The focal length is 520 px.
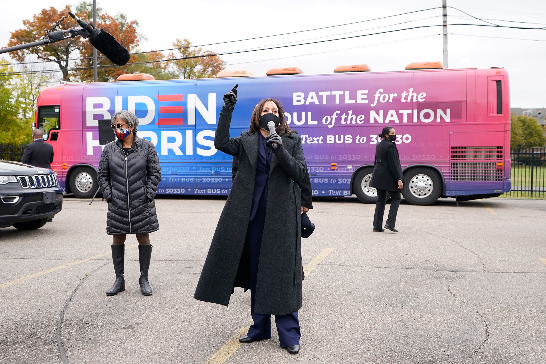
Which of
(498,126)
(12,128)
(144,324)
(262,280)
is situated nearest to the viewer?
(262,280)

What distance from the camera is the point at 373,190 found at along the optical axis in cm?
1402

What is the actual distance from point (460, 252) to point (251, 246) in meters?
4.51

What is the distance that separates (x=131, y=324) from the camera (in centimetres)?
411

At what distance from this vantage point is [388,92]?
13.5m

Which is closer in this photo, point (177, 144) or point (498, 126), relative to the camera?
point (498, 126)

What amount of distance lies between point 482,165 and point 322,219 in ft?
16.2

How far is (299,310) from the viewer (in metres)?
4.55

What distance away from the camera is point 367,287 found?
5.25 metres

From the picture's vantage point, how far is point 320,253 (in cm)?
708

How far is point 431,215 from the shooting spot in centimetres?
1138

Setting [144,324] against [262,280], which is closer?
[262,280]

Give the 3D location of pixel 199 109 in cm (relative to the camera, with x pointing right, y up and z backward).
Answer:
(-212, 210, -1488)

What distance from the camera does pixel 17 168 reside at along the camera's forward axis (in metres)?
8.46

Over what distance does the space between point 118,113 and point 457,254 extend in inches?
186

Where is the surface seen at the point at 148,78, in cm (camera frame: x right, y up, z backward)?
(-384, 319, -1584)

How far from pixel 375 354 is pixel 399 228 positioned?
20.3ft

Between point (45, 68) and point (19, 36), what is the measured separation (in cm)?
276

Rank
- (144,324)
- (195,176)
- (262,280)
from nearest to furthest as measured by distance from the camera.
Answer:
1. (262,280)
2. (144,324)
3. (195,176)

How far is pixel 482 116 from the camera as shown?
1284 centimetres

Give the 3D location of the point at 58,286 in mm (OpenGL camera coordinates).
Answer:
(-2202, -1076, -5281)

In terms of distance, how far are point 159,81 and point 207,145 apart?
2.54 m

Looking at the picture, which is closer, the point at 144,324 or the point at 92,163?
the point at 144,324
